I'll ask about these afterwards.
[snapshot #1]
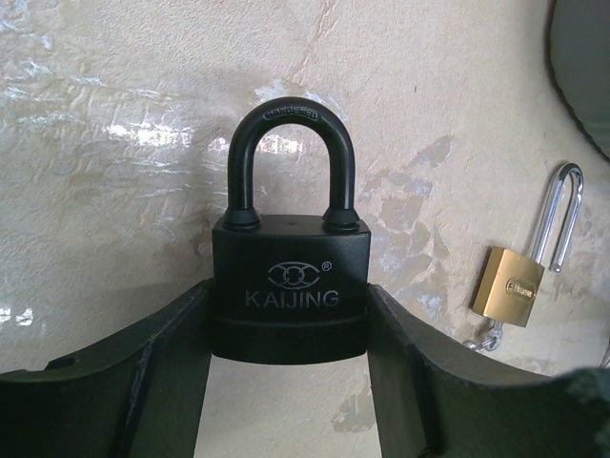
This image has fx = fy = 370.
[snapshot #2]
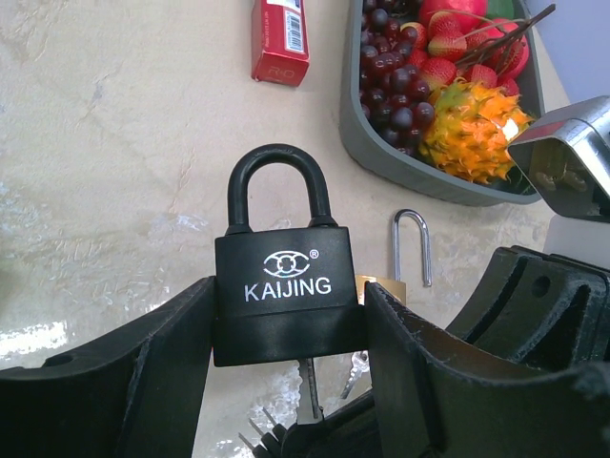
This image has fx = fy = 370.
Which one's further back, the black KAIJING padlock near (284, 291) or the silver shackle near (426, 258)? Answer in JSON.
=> {"estimate": "silver shackle"}
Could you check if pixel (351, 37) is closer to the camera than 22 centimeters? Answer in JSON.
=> {"estimate": false}
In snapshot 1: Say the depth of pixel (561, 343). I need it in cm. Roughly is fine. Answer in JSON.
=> {"estimate_cm": 32}
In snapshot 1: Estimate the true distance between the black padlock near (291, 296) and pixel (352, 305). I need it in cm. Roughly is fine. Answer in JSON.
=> {"estimate_cm": 2}
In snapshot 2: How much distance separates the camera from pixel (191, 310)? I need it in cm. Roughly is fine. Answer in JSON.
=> {"estimate_cm": 12}
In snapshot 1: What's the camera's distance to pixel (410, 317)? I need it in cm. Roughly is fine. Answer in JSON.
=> {"estimate_cm": 11}
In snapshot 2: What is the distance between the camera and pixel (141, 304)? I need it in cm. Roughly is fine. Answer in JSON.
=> {"estimate_cm": 27}
